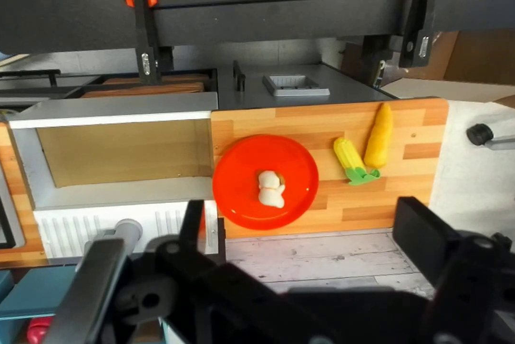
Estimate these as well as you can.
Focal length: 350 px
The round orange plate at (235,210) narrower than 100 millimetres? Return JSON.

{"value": false}

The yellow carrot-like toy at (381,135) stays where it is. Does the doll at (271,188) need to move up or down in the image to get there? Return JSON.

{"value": "up"}

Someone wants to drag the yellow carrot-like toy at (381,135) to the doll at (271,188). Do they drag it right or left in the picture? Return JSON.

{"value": "left"}

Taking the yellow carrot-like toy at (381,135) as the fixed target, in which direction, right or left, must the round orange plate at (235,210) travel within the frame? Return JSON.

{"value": "right"}

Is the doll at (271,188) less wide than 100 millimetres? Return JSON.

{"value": true}

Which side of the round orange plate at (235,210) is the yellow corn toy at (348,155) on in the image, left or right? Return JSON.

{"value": "right"}

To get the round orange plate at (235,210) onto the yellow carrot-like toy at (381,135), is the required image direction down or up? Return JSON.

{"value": "up"}

